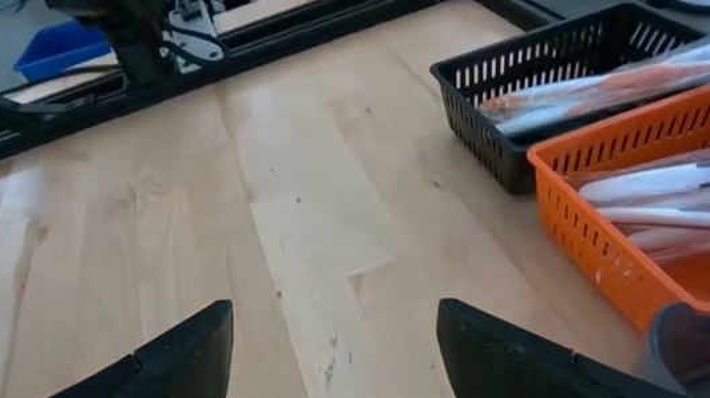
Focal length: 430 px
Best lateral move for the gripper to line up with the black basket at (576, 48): right.
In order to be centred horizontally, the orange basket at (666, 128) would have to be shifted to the left.
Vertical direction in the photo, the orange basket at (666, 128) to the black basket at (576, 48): up.
